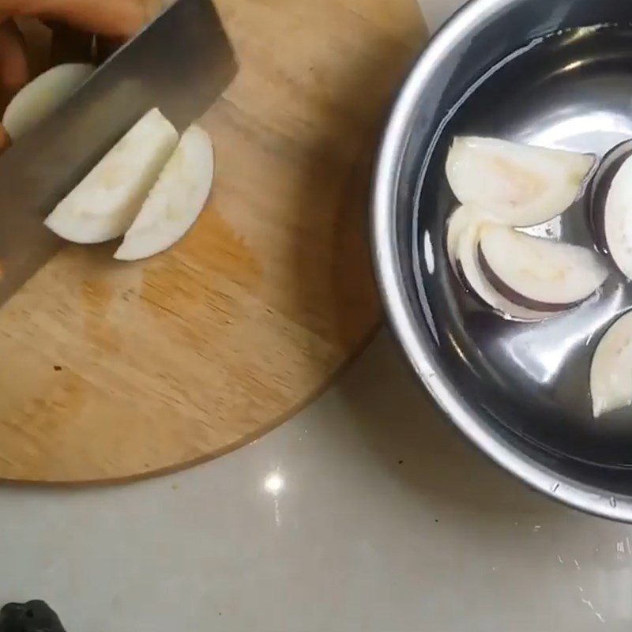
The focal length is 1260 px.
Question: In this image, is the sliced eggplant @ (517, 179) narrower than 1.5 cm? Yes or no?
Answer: No.

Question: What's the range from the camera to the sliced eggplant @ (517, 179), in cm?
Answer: Roughly 54.1 cm.

